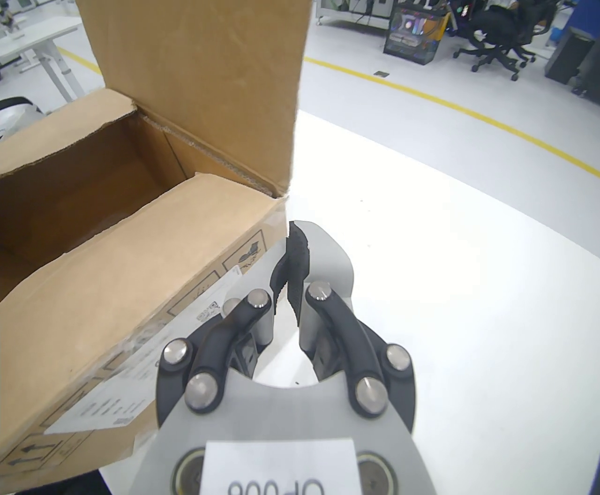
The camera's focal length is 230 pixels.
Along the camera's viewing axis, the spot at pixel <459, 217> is 12.8 inches out.
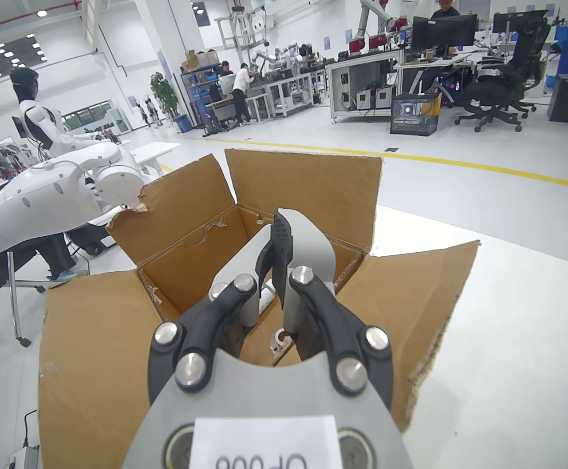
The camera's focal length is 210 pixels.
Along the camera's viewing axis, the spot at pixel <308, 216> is 13.1 inches out.
